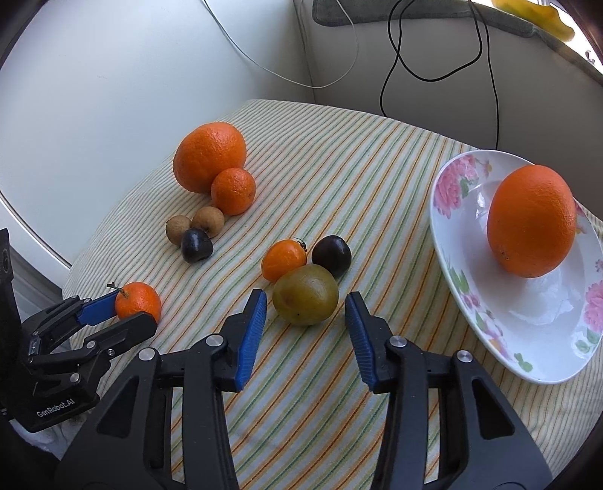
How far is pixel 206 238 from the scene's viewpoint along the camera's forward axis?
0.524 ft

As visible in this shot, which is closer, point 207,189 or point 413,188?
point 413,188

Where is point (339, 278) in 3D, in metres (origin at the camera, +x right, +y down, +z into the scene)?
(0.023, 0.024, 0.138)

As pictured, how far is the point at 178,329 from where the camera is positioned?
133 millimetres

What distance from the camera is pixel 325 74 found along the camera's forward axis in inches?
16.52

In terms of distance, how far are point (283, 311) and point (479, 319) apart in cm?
9.7

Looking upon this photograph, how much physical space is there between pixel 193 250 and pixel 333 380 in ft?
0.402

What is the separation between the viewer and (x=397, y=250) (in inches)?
5.54

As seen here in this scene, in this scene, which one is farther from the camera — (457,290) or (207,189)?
(207,189)

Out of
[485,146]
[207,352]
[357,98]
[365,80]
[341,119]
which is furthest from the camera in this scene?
[357,98]

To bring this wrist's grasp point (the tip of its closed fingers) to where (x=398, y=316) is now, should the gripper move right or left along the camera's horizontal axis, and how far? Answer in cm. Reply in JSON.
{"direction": "right", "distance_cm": 5.2}

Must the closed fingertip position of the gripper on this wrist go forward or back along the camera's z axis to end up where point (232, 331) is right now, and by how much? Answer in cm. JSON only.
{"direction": "back", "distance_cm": 4.7}

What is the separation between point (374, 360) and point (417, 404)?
2.5 cm

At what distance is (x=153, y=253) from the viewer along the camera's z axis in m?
0.180

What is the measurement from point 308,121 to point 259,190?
12.6 centimetres

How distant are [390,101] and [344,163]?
307 mm

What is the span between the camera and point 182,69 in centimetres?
24.6

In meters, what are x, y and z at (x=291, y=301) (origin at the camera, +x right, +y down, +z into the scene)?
(-0.005, 0.030, 0.109)

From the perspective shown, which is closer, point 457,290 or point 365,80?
point 457,290

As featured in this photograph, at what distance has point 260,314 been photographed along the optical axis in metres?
0.104

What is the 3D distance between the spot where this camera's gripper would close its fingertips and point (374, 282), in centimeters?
4.3

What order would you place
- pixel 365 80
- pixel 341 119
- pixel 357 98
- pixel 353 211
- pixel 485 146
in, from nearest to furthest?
pixel 353 211 < pixel 341 119 < pixel 485 146 < pixel 365 80 < pixel 357 98

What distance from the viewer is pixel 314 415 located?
9.1 cm

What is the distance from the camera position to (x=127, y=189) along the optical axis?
27.1cm

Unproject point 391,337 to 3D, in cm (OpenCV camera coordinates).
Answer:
(3.3, 3.7, 7.7)

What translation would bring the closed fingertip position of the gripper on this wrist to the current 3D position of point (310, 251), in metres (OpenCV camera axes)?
(0.004, -0.028, 0.024)

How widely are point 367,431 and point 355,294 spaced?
0.239 feet
